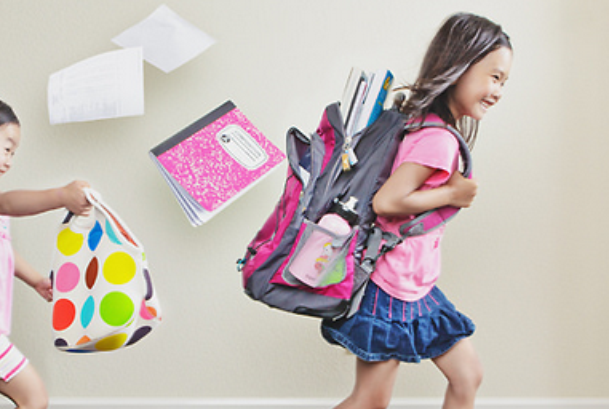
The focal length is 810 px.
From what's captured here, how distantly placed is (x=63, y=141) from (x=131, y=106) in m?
0.27

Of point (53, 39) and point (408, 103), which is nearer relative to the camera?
point (408, 103)

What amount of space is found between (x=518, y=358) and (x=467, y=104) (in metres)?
1.03

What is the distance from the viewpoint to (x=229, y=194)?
223 cm

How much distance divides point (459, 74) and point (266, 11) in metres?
0.93

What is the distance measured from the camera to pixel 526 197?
241cm

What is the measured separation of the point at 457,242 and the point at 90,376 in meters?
1.15

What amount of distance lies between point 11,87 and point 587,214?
1.72 metres

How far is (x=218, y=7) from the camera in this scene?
237 cm

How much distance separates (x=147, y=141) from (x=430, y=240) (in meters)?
1.06

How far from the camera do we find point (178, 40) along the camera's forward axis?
230 centimetres

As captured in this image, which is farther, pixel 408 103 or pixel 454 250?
pixel 454 250

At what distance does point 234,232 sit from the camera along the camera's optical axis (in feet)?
7.75

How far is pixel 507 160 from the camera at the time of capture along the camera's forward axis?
2.41m

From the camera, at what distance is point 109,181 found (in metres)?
2.35

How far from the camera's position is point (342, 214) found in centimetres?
155

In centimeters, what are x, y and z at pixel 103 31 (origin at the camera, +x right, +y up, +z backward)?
(-59, 51, -235)

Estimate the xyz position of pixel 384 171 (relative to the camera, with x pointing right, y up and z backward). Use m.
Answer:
(0.16, 0.06, -1.62)

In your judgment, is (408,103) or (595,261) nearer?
(408,103)

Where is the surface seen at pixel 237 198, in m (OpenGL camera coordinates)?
(-0.19, 0.02, -2.32)

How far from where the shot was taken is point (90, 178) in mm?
2352
